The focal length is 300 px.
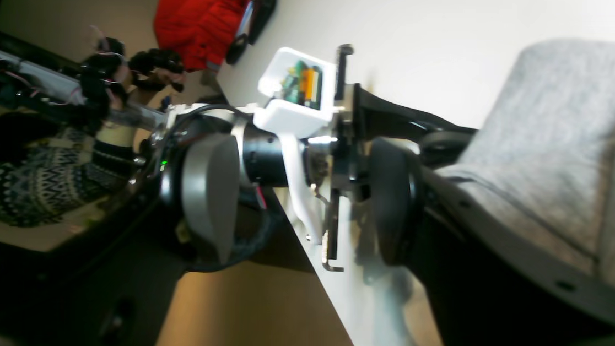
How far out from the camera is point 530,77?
0.181m

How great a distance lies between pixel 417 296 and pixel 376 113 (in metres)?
0.126

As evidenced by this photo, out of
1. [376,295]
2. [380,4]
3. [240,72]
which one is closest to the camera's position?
[376,295]

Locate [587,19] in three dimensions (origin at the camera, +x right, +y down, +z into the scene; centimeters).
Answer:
(15.7, -8.6, 17.1)

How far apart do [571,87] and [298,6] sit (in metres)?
0.500

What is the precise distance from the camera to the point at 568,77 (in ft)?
0.540

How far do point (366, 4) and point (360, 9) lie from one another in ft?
0.042

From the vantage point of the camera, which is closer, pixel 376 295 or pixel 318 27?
pixel 376 295

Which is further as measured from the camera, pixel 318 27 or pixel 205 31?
pixel 205 31

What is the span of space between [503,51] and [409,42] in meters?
0.094

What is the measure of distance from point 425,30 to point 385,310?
0.781ft

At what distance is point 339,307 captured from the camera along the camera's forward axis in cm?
26.3

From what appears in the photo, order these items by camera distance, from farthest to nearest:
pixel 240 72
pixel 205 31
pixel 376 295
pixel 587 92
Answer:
1. pixel 205 31
2. pixel 240 72
3. pixel 376 295
4. pixel 587 92

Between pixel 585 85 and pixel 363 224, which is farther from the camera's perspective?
pixel 363 224

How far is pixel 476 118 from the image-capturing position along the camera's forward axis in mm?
207

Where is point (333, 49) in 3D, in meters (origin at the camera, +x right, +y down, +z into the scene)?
(0.034, -0.163, 0.402)

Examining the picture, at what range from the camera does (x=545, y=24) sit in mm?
188

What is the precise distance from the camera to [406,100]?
0.265 meters

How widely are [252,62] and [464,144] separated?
63.9 cm

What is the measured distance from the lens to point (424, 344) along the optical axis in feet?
0.633

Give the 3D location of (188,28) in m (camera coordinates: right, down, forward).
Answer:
(-0.655, -0.791, 1.650)

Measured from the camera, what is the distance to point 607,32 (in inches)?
6.34

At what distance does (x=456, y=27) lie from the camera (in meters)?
0.243
